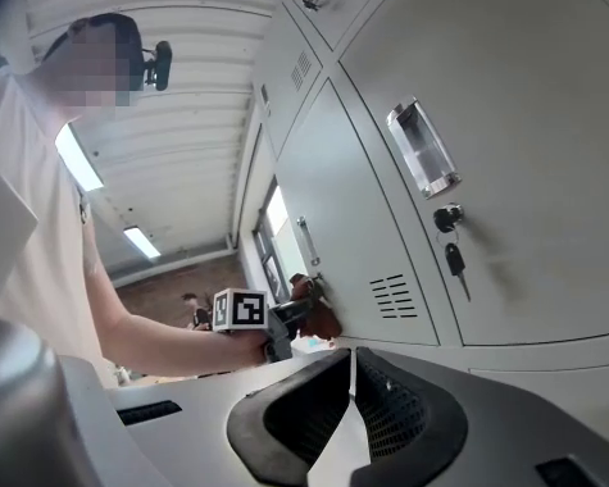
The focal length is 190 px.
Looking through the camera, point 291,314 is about 35.9 cm away.
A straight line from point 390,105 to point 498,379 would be 32.3 cm long.
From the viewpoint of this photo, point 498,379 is 10.8 cm away.
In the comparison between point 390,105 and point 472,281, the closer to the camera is point 472,281.
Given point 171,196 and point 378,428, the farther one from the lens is point 171,196.
